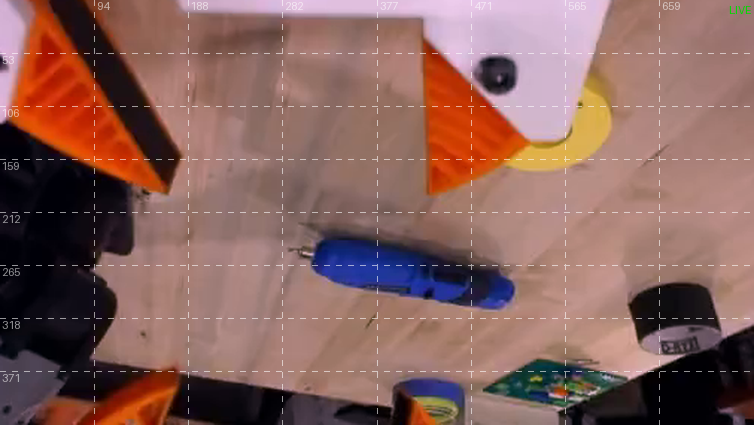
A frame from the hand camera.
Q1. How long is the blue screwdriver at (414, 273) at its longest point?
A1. 225 millimetres or so.

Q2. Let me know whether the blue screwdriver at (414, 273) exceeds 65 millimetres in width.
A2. nope

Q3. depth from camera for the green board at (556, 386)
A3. About 869 millimetres from the camera.

